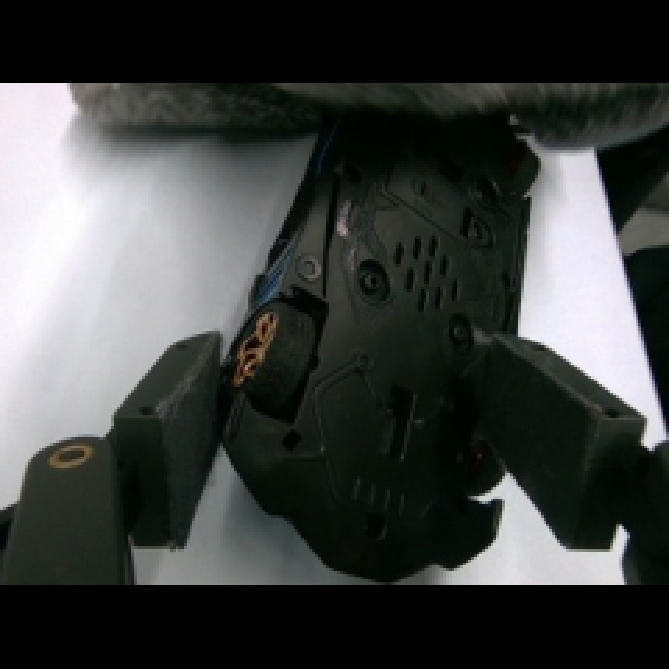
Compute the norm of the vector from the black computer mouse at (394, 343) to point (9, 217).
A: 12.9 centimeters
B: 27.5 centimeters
A
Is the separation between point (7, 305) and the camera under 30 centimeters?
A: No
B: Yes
B
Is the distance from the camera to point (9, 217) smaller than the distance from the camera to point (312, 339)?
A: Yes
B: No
B
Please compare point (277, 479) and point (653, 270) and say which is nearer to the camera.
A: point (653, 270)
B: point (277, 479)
B
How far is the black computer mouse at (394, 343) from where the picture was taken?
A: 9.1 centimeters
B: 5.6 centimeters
A
